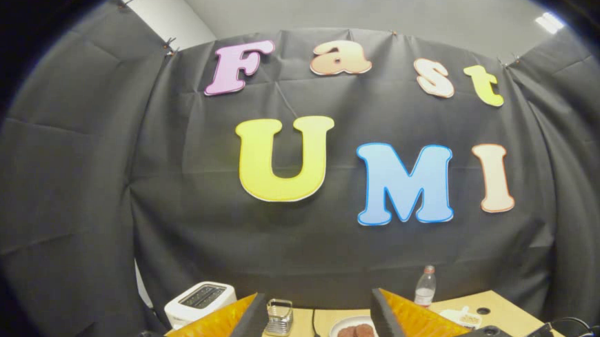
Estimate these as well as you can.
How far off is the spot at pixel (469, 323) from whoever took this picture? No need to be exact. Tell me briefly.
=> The depth of the spot at pixel (469, 323) is 34cm.
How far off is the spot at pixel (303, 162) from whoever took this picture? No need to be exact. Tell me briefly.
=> The depth of the spot at pixel (303, 162) is 75cm.
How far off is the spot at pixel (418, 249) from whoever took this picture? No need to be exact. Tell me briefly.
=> The depth of the spot at pixel (418, 249) is 63cm.
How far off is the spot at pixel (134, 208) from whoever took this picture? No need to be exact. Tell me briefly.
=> The depth of the spot at pixel (134, 208) is 82cm.
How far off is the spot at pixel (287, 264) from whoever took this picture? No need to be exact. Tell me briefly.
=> The depth of the spot at pixel (287, 264) is 70cm.
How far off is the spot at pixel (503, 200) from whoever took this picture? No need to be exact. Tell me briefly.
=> The depth of the spot at pixel (503, 200) is 59cm.
